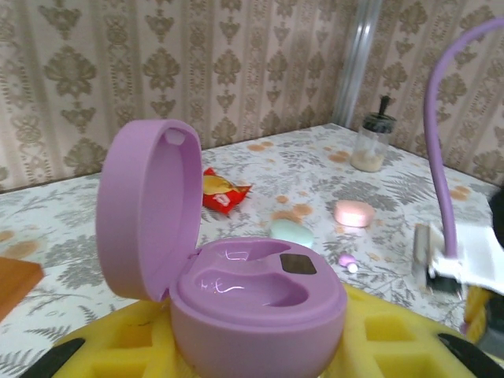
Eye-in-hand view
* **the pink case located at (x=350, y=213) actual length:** 57 mm.
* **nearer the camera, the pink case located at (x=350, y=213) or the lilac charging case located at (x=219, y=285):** The lilac charging case.
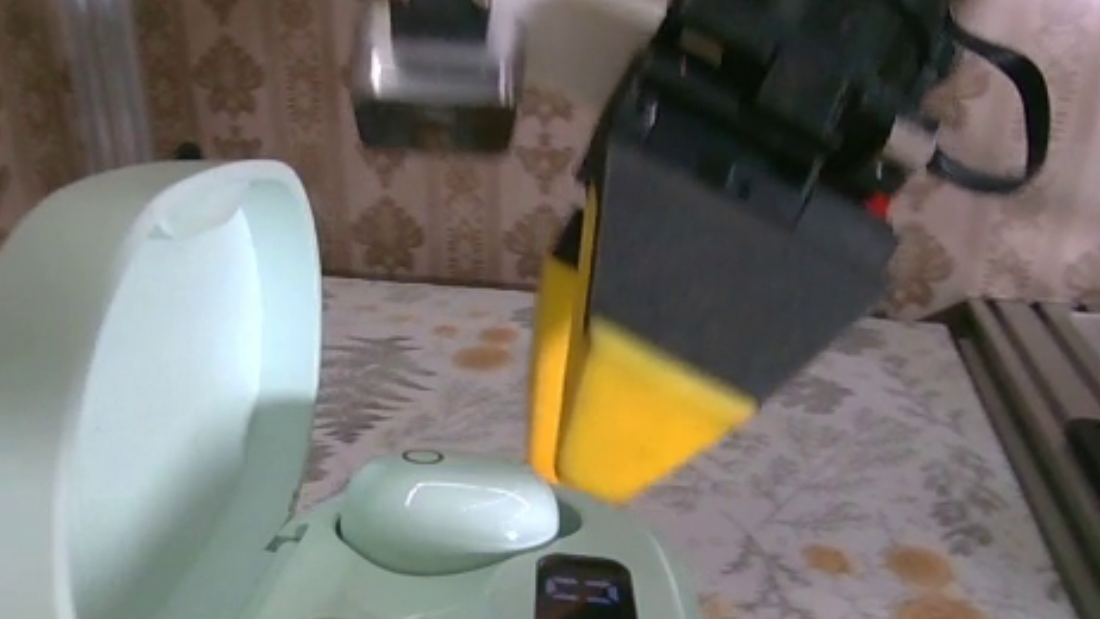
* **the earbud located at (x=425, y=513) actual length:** 20 mm.
